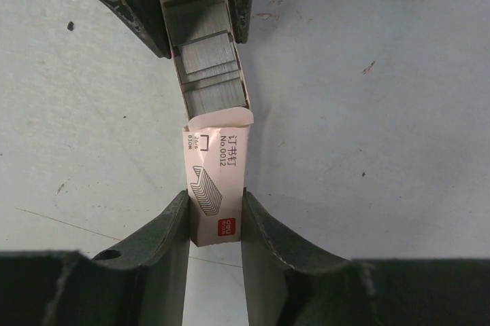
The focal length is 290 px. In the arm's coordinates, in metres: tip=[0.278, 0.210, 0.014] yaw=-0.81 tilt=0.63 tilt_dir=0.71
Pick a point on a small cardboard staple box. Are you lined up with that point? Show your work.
Small cardboard staple box: pixel (216, 130)
Going straight down, the gripper lands at: (215, 196)
Error right in the picture ≈ 0.001 m
Error up in the picture ≈ 0.037 m
Picture right, in the arm's axes = (cos(yaw), sin(yaw)) = (cos(-0.81), sin(-0.81)) = (0.689, -0.724)
Picture up, in the arm's axes = (-sin(yaw), cos(yaw)) = (0.724, 0.689)
Move = error right × picture right + error up × picture up = 0.001 × (0.689, -0.724) + 0.037 × (0.724, 0.689) = (0.027, 0.025) m
New position = tip + move = (0.278, 0.210) + (0.027, 0.025) = (0.305, 0.235) m
Distance to move = √(0.027² + 0.025²) = 0.037 m
Lined up (within 0.02 m)? 0.037 ≥ 0.02, so no
